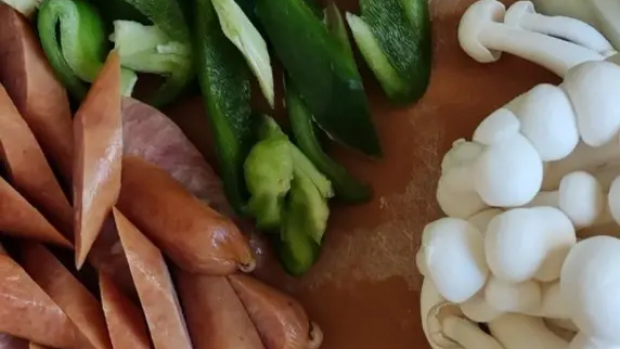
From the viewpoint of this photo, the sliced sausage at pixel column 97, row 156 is 34.7 cm away.
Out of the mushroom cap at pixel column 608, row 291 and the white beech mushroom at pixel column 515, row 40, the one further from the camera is the white beech mushroom.
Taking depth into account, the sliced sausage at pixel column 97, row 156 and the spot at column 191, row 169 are 2.8 cm apart.
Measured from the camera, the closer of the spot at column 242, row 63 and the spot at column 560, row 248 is the spot at column 560, row 248.
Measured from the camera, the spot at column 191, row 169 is 36.7 cm away.
